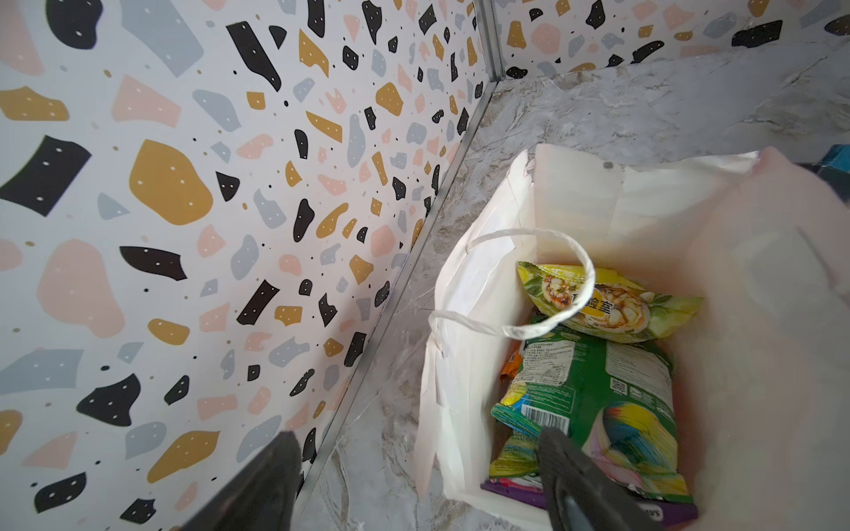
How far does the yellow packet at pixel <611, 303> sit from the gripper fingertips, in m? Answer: 0.222 metres
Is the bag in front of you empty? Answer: No, there are several packets inside it.
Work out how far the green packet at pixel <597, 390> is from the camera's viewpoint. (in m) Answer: 0.240 metres
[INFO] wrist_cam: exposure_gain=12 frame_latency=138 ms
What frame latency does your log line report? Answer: 138 ms
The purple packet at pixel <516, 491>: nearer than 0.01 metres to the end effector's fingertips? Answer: no
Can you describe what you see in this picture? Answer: An open white bag with a twisted handle holds several colourful packets, and it stands on a marble-look surface beside white panels with a terrazzo-style pattern.
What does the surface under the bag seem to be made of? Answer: It looks like grey and white marble, or something printed to look like it.
